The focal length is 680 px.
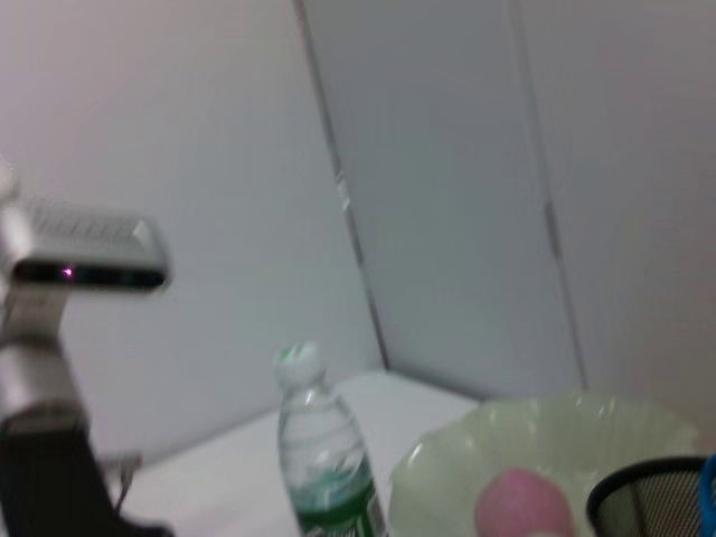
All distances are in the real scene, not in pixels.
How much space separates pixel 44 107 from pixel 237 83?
0.733 ft

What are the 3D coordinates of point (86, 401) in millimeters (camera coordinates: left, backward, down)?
(327, -803, 154)

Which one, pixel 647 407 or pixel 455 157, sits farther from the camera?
pixel 455 157

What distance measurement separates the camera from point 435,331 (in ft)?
2.69

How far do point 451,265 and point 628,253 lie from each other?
24.9 centimetres

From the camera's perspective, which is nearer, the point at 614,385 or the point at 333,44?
the point at 614,385

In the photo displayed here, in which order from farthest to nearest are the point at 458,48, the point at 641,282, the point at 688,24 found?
1. the point at 458,48
2. the point at 641,282
3. the point at 688,24

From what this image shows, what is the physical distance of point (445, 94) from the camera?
655 millimetres

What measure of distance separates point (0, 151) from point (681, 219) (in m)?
0.68

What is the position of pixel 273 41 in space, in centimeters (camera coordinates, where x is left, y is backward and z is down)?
(11.7, -86.7, -29.1)

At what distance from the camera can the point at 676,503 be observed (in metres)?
0.35

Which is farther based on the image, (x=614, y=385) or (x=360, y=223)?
(x=360, y=223)

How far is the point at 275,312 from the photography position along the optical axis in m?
0.90

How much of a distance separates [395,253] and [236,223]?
0.678ft

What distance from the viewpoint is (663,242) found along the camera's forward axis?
0.48 metres

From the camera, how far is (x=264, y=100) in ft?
2.85

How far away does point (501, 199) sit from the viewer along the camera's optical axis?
62.8 cm

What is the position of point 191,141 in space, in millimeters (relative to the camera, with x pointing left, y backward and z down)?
(212, -832, -158)

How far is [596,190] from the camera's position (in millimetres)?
523

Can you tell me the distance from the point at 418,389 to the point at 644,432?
362mm

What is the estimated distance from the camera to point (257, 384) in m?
0.89

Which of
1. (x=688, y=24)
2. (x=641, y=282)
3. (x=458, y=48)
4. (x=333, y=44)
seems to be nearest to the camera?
(x=688, y=24)

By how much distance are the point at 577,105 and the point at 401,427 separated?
0.39 meters
